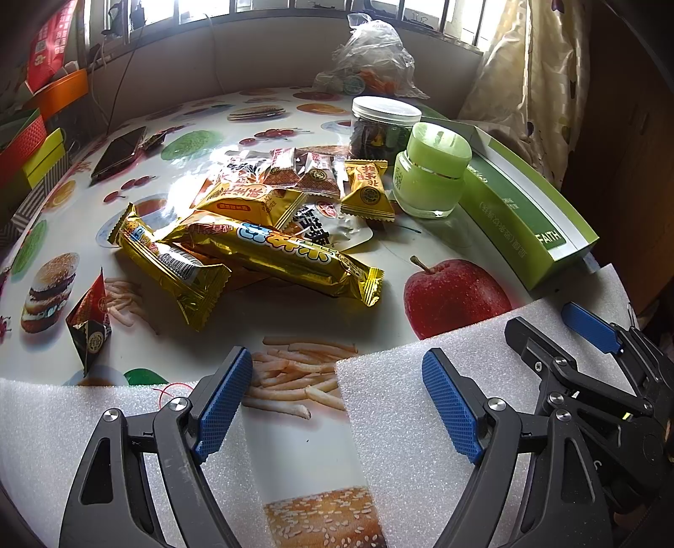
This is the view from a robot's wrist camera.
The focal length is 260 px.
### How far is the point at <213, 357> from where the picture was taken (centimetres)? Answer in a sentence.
Its depth is about 11.6 centimetres.

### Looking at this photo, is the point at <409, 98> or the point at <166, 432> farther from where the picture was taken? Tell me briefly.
Looks like the point at <409, 98>.

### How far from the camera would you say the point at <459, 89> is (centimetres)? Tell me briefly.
Looks like 55.3 centimetres.

